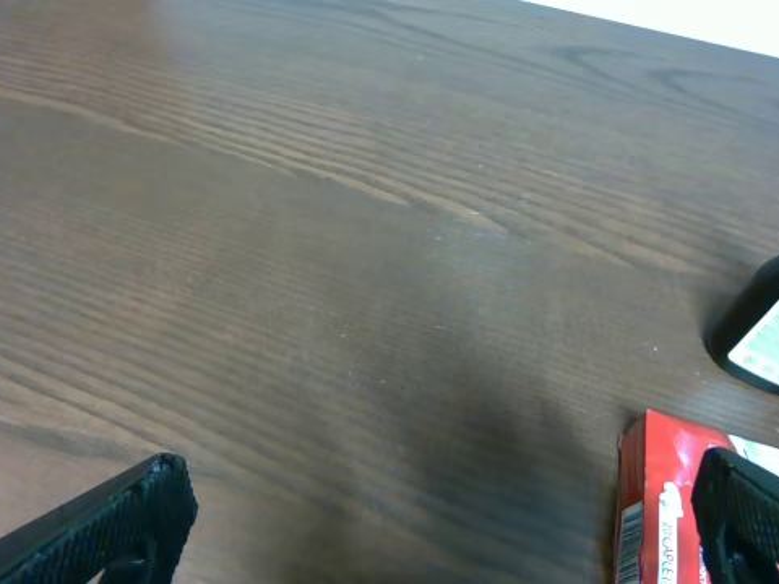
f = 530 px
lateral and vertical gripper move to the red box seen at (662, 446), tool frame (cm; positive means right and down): [9.1, 7.2]
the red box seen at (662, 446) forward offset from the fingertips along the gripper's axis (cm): 8.7
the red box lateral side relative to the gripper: right
